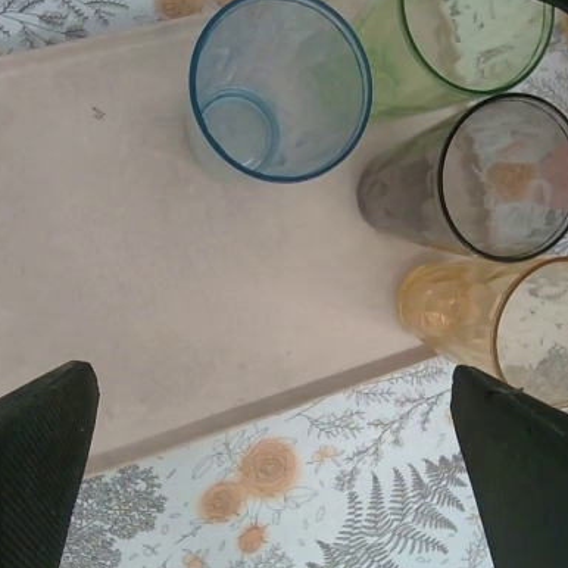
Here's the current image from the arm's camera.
Q1. In comparison with the orange tumbler seen at <537, 324>, is the blue tumbler seen at <280, 84> positioned left or right in the photo?
A1. left

Q2. Which side should the smoky grey tumbler seen at <493, 178> be moved toward, right or left in this photo, to come in line with the gripper?
A2. left

Q3. In the image, to move the orange tumbler seen at <537, 324> to the blue tumbler seen at <280, 84>, is the direction down or up?
A3. up

Q4. The blue tumbler seen at <280, 84> won't move. To reach it, does the smoky grey tumbler seen at <493, 178> go up or down in the image?
A4. up

